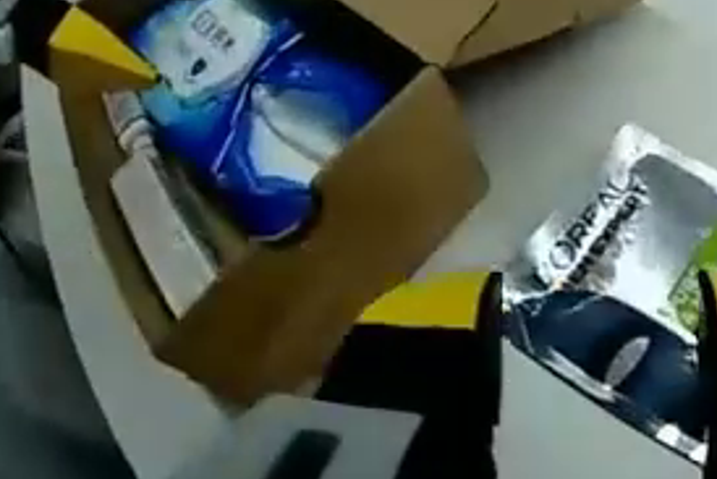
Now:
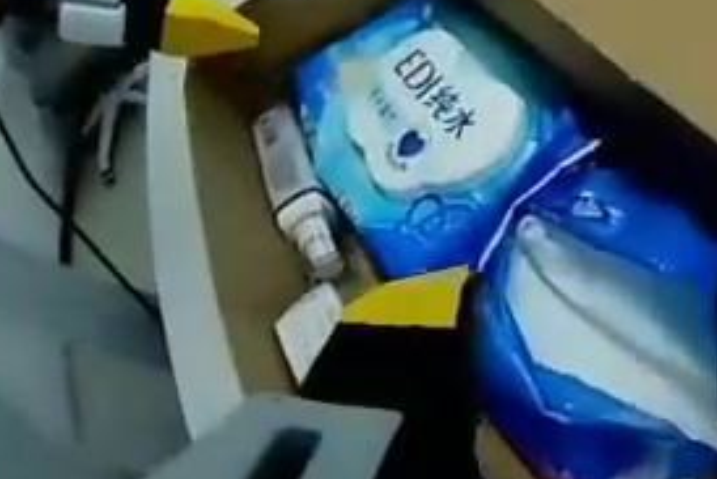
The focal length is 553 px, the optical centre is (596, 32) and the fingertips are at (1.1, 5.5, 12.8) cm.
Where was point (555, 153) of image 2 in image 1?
[276, 45]
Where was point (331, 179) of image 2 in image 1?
[151, 106]
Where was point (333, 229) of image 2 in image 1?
[154, 138]
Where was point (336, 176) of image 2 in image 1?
[154, 103]
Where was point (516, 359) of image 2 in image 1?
[247, 174]
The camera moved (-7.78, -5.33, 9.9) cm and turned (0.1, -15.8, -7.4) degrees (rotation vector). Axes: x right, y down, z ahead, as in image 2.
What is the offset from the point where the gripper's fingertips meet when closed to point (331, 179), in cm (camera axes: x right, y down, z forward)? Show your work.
Same point in image 1: (151, 106)
Lens distortion: too large to triangulate
Estimated depth ≈ 23.3 cm
Right of the camera ≈ -12.5 cm
Down from the camera ≈ 6.9 cm
From the fingertips = (right, down, depth) - fingertips = (-12.5, 6.9, 23.3) - (1.1, 5.5, 12.8) = (-13.6, 1.4, 10.5) cm
Between the fingers? no
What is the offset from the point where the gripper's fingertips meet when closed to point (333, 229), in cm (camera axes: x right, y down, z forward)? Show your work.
Same point in image 1: (154, 138)
Lens distortion: too large to triangulate
Estimated depth ≈ 22.4 cm
Right of the camera ≈ -12.2 cm
Down from the camera ≈ 9.1 cm
From the fingertips = (right, down, depth) - fingertips = (-12.2, 9.1, 22.4) - (1.1, 5.5, 12.8) = (-13.3, 3.6, 9.6) cm
Between the fingers? no
